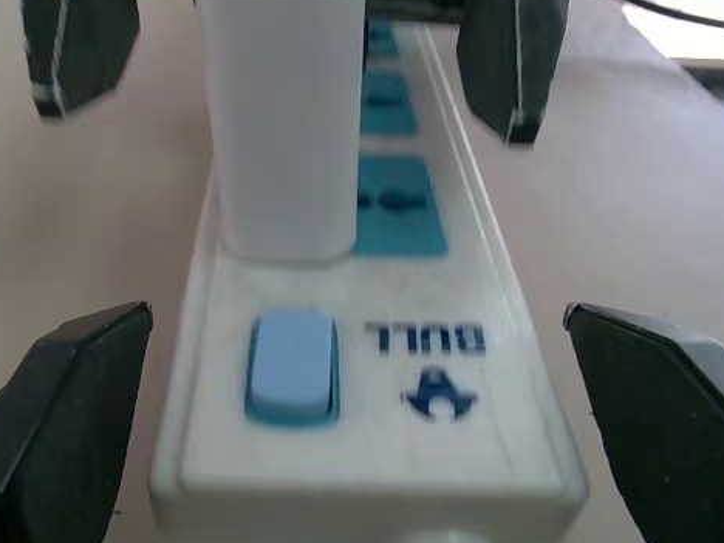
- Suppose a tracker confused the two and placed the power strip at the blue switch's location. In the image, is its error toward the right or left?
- Left
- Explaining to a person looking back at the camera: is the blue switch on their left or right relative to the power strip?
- Right
